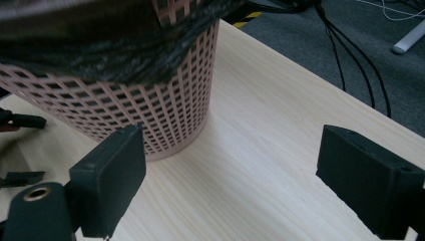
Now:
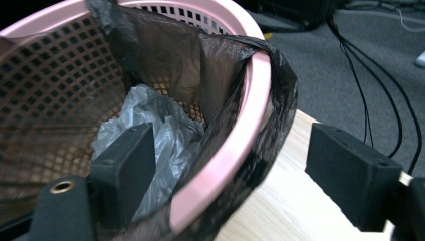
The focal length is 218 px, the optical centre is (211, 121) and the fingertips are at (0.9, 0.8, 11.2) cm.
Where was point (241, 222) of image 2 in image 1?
[214, 143]
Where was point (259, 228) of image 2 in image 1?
[241, 156]
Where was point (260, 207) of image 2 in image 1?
[236, 133]
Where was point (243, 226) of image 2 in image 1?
[220, 150]
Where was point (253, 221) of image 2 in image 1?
[229, 144]
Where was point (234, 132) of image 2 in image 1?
out of view
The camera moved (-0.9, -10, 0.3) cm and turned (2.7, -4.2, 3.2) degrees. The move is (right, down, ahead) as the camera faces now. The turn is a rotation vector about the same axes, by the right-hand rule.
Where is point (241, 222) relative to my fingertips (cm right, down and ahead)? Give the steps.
In image 1: (214, 143)
Lens distortion: small
With the camera's turn undone = (214, 143) rotated by (-2.7, 4.2, -3.2) degrees = (232, 153)
Disparity in y = 153 - 222 = -69 px
Pixels from centre = 153 - 121 = 32 px
Depth = (focal length * move down - pixels from centre * move ahead) / disparity = (218 * (-10) - 32 * 0.3) / (-69) = (-2180 - 9.6) / (-69) = -2189.6 / (-69) = 31.7 cm
Right of the camera = (x - centre x) * depth / focal length = (241 - 211) * 31.7 / 218 = 4.4 cm
Down from the camera = (y - centre y) * depth / focal length = (222 - 121) * 31.7 / 218 = 14.7 cm
Offset = (right, down, depth) - fingertips = (4.4, 14.7, 31.7) - (0.9, 0.8, 11.2) = (3.5, 13.9, 20.5) cm
Between the fingers? no
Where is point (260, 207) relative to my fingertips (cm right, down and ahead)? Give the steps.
In image 1: (236, 133)
Lens distortion: small
With the camera's turn undone = (236, 133) rotated by (-2.7, 4.2, -3.2) degrees = (253, 142)
Disparity in y = 142 - 207 = -65 px
Pixels from centre = 142 - 121 = 21 px
Depth = (focal length * move down - pixels from centre * move ahead) / disparity = (218 * (-10) - 21 * 0.3) / (-65) = (-2180 - 6.3) / (-65) = -2186.3 / (-65) = 33.6 cm
Right of the camera = (x - centre x) * depth / focal length = (260 - 211) * 33.6 / 218 = 7.6 cm
Down from the camera = (y - centre y) * depth / focal length = (207 - 121) * 33.6 / 218 = 13.3 cm
Offset = (right, down, depth) - fingertips = (7.6, 13.3, 33.6) - (0.9, 0.8, 11.2) = (6.7, 12.5, 22.4) cm
Between the fingers? no
